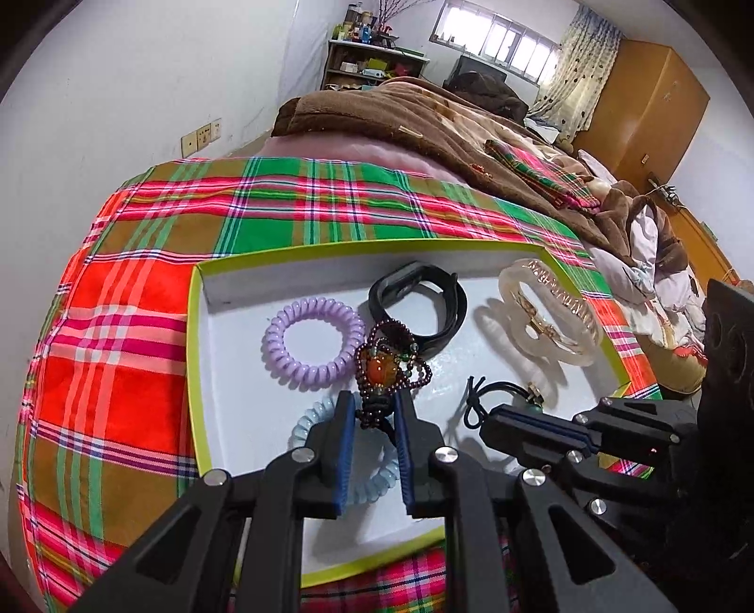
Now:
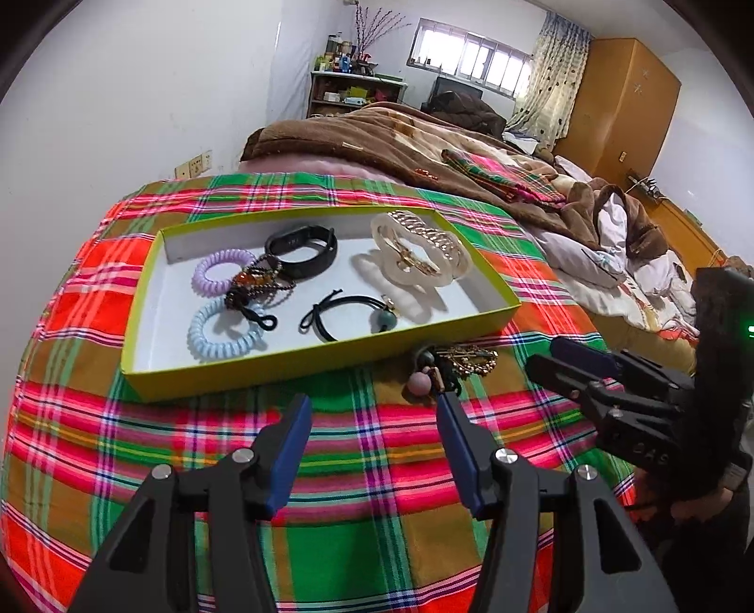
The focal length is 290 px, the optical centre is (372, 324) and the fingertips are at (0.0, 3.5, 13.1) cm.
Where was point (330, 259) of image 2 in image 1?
[459, 322]
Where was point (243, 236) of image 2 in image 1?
[324, 273]
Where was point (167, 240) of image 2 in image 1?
[209, 277]
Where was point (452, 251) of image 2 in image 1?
[591, 324]
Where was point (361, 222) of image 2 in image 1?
[474, 257]
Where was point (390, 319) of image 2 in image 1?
[538, 413]
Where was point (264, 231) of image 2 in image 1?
[354, 267]
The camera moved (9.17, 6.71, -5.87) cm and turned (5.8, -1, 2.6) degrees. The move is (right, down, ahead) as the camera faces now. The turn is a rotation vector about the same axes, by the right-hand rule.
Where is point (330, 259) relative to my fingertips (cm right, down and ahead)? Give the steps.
Match in image 1: (459, 322)
Lens distortion: small
With the camera's turn undone = (459, 322) rotated by (-5.8, 1, -2.6) degrees = (465, 347)
Parallax in x = 465 - 330 = 135 px
Pixels from centre = 465 - 372 = 93 px
Depth = (focal length * move right - pixels from centre * move ahead) / parallax = (290 * 9.17 - 93 * (-5.87)) / 135 = (2659.3 - (-545.91)) / 135 = 3205.21 / 135 = 23.7 cm
Right of the camera ~ -3.5 cm
Down from the camera ~ -5.5 cm
Offset = (right, down, depth) - fingertips = (-3.5, -5.5, 23.7) - (0.0, 3.5, 13.1) = (-3.5, -9.0, 10.6) cm
Would the fingertips close on that exact spot? no
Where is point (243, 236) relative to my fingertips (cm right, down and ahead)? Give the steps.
Match in image 1: (324, 273)
Lens distortion: too large to triangulate
Depth ~ 23.1 cm
Right of the camera ~ -11.4 cm
Down from the camera ~ -7.8 cm
Offset = (right, down, depth) - fingertips = (-11.4, -7.8, 23.1) - (0.0, 3.5, 13.1) = (-11.4, -11.3, 10.0) cm
Would the fingertips close on that exact spot? no
